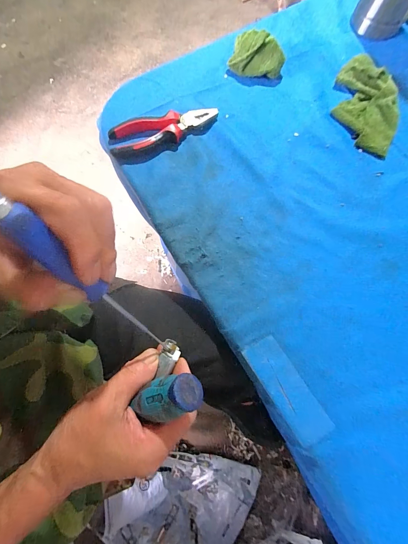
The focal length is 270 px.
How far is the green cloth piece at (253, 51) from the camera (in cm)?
42.4
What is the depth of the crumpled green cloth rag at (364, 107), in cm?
40.5
